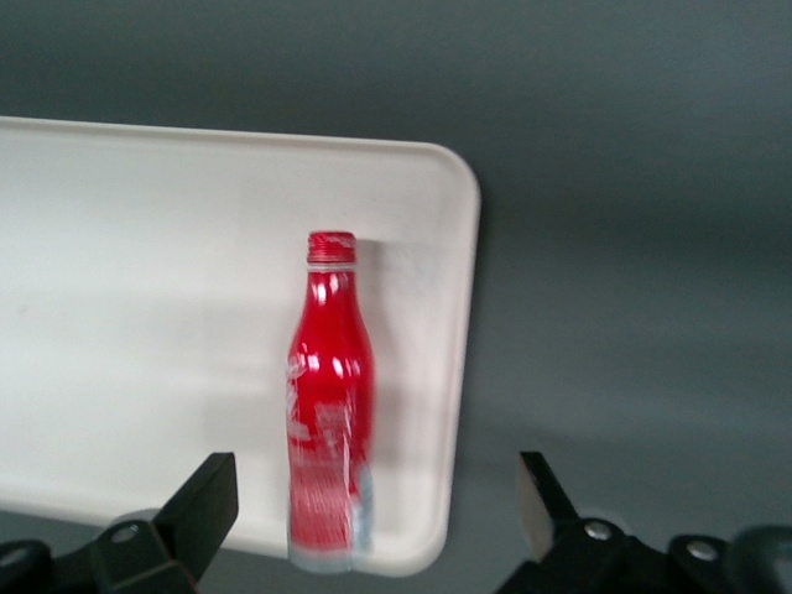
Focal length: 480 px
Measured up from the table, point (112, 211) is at 0.0 centimeters.
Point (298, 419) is 4.8 centimeters above the table.
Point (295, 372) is 4.4 centimeters above the table.
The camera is 31.0 centimeters above the table.
